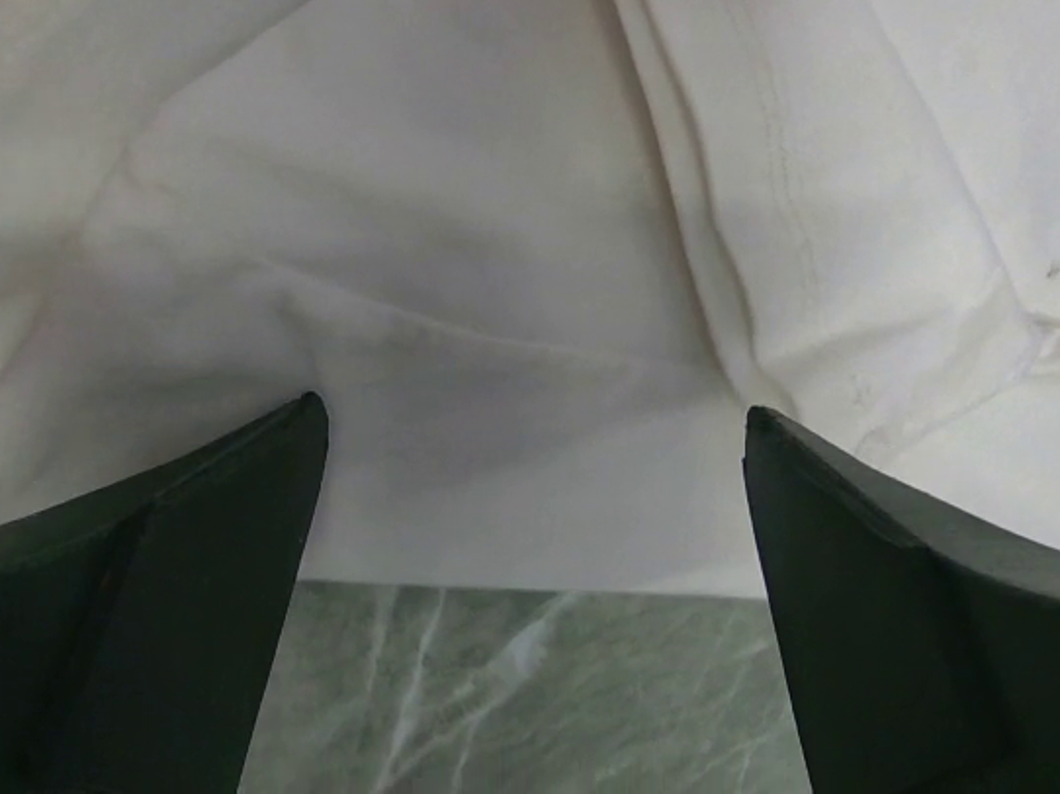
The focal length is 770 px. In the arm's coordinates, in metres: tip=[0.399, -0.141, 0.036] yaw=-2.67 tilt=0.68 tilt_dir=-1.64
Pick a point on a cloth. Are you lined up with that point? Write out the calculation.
Cloth: at (550, 159)
Where the gripper would land, going straight down: (497, 381)
Offset right in the image ≈ 0.011 m
Offset up in the image ≈ 0.048 m
Image right, in the arm's axes = (cos(yaw), sin(yaw)) = (cos(-2.67), sin(-2.67)) = (-0.891, -0.454)
Image up, in the arm's axes = (-sin(yaw), cos(yaw)) = (0.454, -0.891)
Move = offset right * image right + offset up * image up = 0.011 * (-0.891, -0.454) + 0.048 * (0.454, -0.891) = (0.012, -0.048) m
Goal = tip + move = (0.399, -0.141) + (0.012, -0.048) = (0.411, -0.189) m
Distance to move = sqrt(0.012^2 + (-0.048)^2) = 0.049 m
Lined up (within 0.02 m)? 0.049 >= 0.02, so no
